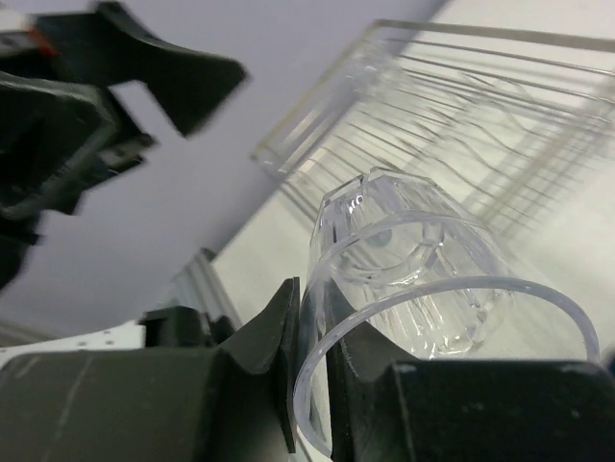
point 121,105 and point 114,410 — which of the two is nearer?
point 114,410

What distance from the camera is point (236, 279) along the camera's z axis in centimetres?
65.4

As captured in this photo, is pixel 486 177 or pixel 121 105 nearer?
pixel 121 105

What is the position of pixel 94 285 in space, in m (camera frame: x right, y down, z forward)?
(-0.408, 0.089, 0.692)

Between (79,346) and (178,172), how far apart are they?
0.334 metres

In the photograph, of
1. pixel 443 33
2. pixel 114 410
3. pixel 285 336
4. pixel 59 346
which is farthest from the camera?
pixel 443 33

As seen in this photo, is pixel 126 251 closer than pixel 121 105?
No

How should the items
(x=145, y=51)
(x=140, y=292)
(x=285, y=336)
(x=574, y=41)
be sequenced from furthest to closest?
(x=140, y=292), (x=574, y=41), (x=145, y=51), (x=285, y=336)

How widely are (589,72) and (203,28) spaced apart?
1.746 ft

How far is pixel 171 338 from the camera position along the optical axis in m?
0.442

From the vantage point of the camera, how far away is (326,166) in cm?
66.5

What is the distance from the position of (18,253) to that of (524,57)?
2.054 ft

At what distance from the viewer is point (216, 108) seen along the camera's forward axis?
9.33 inches

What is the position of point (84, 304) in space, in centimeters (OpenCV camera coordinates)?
(-43.2, 12.6, 70.0)

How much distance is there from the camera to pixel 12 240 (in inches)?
10.88

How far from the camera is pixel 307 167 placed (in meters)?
0.698

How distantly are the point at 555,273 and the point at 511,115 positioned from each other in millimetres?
232

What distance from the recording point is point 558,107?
45.4cm

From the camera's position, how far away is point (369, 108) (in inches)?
26.71

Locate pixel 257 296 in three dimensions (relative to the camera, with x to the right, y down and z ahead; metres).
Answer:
(-0.093, 0.095, 0.603)

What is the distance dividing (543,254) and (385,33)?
1.504 ft

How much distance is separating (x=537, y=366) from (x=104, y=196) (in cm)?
70.3

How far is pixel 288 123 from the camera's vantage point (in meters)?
0.645
